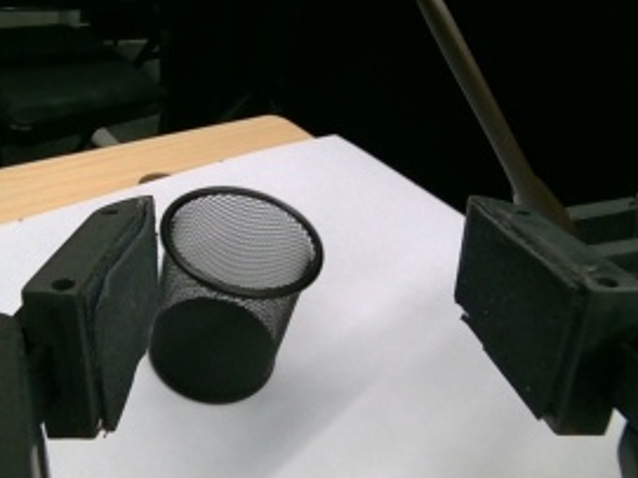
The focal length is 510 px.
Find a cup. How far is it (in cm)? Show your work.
Position in the image: (241, 264)
Edge pixels: (226, 401), (246, 190)
Size in pixels = √((246 - 226)² + (401 - 190)²) = 212 px
Physical size ≈ 12.8 cm
Distance from the camera = focal length × physical size / size in pixels = 510 × 12.8 / 212 = 30.8 cm
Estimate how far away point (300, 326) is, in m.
0.375
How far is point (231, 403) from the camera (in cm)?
31.0
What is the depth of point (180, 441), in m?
0.284
